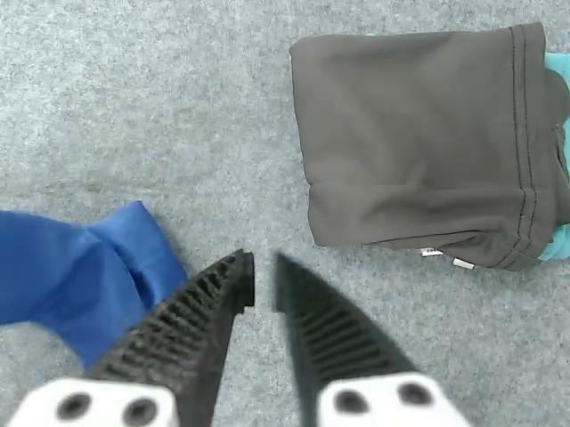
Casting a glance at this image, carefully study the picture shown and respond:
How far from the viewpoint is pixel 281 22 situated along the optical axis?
305mm

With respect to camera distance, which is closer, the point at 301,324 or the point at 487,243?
the point at 301,324

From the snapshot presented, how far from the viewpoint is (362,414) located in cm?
7.3

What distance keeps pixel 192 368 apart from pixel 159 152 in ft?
0.77

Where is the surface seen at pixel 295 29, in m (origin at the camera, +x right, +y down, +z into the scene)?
(0.011, -0.135, 0.304)

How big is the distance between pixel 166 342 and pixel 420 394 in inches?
2.15

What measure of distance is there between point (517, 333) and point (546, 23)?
0.753 feet

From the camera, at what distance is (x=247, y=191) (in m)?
0.29

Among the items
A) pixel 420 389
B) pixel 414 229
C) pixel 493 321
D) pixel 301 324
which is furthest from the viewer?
pixel 493 321

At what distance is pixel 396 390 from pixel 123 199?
0.852 ft

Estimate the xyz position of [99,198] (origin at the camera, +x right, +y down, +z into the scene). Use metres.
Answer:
(-0.131, -0.008, 0.295)

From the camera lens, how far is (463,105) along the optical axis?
263mm

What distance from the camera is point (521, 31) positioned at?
10.08 inches

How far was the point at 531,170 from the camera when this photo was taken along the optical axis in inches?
10.02

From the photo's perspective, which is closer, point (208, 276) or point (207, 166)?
point (208, 276)

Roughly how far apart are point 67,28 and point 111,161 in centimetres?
10.9

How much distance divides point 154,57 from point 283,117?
107 mm

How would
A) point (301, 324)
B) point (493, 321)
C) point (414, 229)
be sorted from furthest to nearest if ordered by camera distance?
point (493, 321), point (414, 229), point (301, 324)

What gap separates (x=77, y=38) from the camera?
306mm

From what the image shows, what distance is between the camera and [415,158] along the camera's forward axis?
0.849 ft

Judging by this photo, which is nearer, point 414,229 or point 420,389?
point 420,389

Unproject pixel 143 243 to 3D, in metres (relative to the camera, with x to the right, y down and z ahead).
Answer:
(-0.093, 0.023, 0.277)

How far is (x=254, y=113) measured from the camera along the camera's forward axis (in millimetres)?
298
